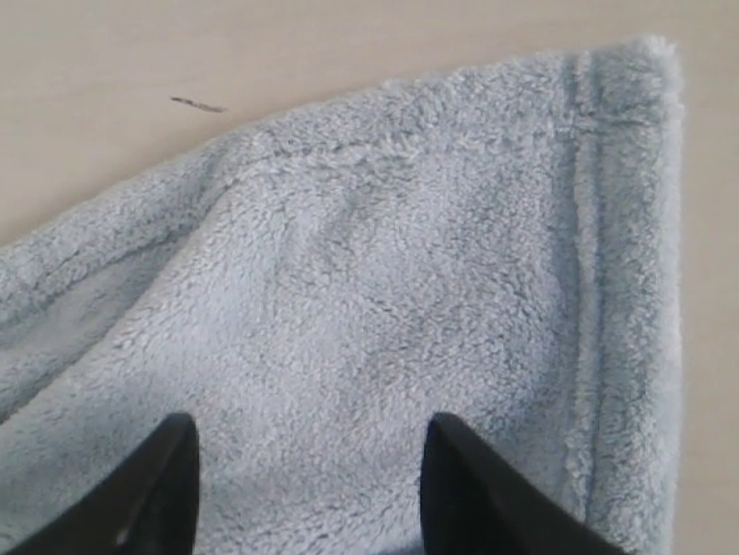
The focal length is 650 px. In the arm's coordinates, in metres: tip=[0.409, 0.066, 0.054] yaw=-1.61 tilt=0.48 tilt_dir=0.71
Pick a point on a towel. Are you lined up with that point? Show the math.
Towel: at (386, 256)
Spot straight below the gripper: (378, 409)
Gap right in the image ≈ 0.000 m
Gap up in the image ≈ 0.040 m
Image right, in the arm's axes = (cos(yaw), sin(yaw)) = (cos(-1.61), sin(-1.61)) = (-0.039, -0.999)
Image up, in the arm's axes = (-sin(yaw), cos(yaw)) = (0.999, -0.039)
Move = gap right × image right + gap up × image up = 0.000 × (-0.039, -0.999) + 0.040 × (0.999, -0.039) = (0.040, -0.002) m
Target = tip + move = (0.409, 0.066) + (0.040, -0.002) = (0.449, 0.064) m
Length of the move = √(0.040² + (-0.002)²) = 0.040 m
Lined up (within 0.02 m)? 0.040 ≥ 0.02, so no
